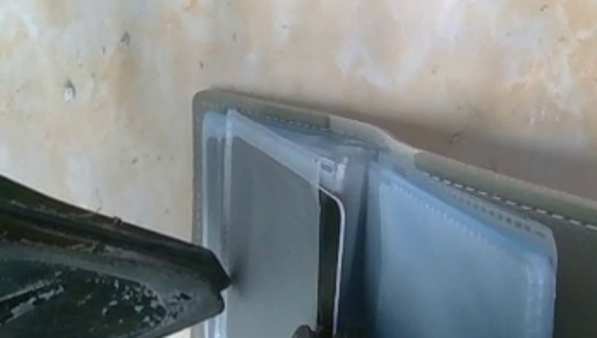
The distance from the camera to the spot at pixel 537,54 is 13.7 cm.
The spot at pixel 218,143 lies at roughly 19.2 cm from the camera.
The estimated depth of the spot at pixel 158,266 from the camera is 17.0 cm.
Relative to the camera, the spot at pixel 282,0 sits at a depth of 18.8 cm.
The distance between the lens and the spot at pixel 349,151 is 13.5 cm.
